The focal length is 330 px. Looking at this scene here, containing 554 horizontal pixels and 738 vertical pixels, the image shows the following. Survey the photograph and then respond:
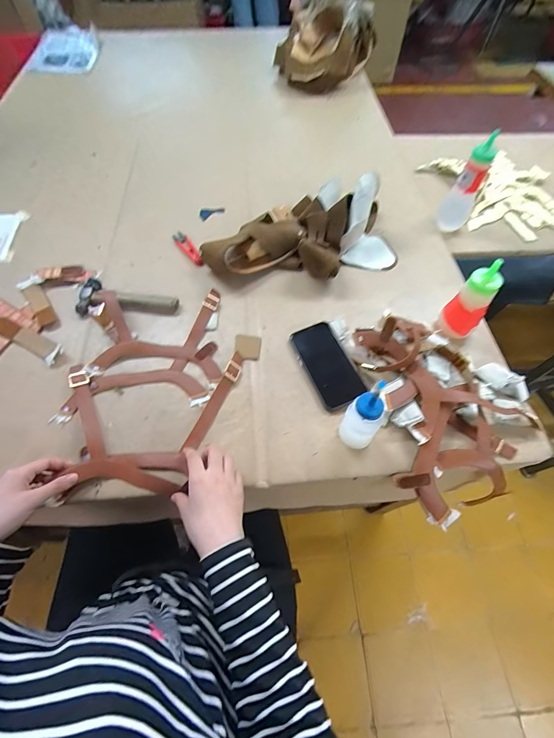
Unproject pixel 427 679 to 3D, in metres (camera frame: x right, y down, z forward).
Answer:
(0.417, 0.860, 0.917)

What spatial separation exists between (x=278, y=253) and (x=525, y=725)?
1376mm

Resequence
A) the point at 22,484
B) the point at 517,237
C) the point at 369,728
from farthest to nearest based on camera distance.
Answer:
the point at 369,728, the point at 517,237, the point at 22,484

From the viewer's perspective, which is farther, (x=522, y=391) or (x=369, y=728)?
(x=369, y=728)

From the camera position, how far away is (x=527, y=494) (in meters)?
1.16

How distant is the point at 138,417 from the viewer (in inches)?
20.52

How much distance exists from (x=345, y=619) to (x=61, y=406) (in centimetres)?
98.2

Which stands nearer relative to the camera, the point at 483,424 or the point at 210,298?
the point at 483,424

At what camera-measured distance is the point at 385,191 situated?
2.690ft

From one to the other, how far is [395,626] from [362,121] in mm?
1465

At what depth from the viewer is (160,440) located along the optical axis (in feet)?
1.64

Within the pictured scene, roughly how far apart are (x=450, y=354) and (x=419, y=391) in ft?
0.30

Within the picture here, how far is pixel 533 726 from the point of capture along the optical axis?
0.89m

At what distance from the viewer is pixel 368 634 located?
968mm

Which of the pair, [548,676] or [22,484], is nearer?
[22,484]

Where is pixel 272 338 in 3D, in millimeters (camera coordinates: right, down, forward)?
(-8, -55, 603)

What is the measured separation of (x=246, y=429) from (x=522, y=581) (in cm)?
117.0

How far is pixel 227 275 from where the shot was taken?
2.083ft

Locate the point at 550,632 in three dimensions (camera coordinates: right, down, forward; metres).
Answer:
(0.822, 0.793, 0.997)

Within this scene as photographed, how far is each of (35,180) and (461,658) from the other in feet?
5.50

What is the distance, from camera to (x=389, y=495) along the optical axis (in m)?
0.57

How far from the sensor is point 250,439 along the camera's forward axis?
20.16 inches

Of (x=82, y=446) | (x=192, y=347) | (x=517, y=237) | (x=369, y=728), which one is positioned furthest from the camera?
(x=369, y=728)
